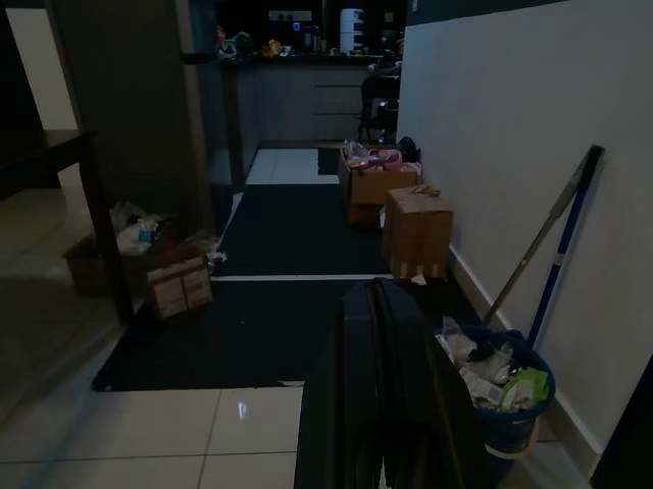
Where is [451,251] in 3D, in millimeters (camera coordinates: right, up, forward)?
(516, -45, 1758)

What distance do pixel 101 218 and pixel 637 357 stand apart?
1393mm

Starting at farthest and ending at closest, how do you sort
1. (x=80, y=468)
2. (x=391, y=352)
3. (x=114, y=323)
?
(x=114, y=323), (x=80, y=468), (x=391, y=352)

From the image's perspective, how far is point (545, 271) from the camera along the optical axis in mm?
1110

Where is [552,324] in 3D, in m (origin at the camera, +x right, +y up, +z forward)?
(0.581, -0.218, 1.090)

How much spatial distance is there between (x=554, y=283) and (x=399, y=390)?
114.4 cm

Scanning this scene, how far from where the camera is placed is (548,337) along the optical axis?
110.8 cm

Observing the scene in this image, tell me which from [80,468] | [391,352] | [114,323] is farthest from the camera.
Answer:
[114,323]

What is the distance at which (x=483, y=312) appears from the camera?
4.789 feet

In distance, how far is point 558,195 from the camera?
1048 millimetres

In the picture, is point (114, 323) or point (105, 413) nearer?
point (105, 413)

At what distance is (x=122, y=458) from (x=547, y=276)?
115.0 centimetres

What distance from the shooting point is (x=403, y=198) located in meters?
1.704

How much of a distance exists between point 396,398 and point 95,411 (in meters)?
1.305

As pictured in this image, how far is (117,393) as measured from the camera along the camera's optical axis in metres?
1.178

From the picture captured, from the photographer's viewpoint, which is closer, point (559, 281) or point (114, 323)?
point (559, 281)

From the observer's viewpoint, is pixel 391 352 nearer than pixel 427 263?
Yes

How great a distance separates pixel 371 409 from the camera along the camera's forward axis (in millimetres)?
72

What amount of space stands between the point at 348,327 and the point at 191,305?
152.1 centimetres

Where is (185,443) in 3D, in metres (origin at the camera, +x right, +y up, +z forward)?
(-0.351, -0.502, 1.037)

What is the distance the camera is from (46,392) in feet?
3.916

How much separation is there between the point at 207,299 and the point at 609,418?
123.4 cm

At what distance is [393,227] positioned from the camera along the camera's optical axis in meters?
1.720
